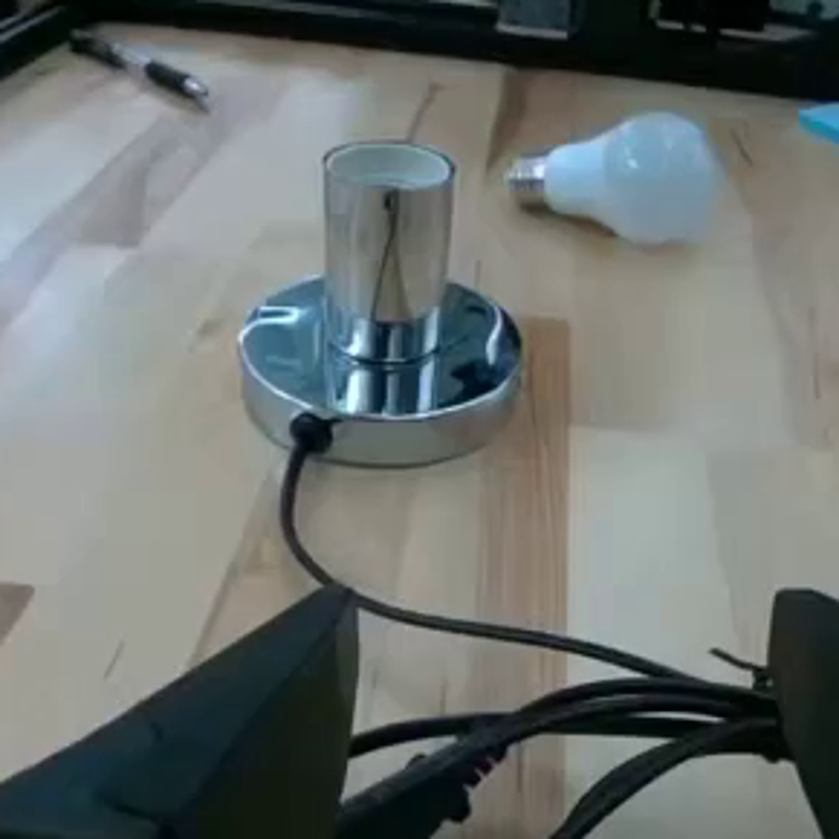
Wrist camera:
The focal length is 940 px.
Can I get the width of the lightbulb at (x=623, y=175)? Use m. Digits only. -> 0.052
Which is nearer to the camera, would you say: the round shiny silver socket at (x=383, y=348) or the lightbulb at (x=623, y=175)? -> round shiny silver socket
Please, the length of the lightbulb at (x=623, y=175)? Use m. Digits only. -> 0.077
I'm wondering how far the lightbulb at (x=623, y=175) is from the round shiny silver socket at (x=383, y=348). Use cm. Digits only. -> 17.4
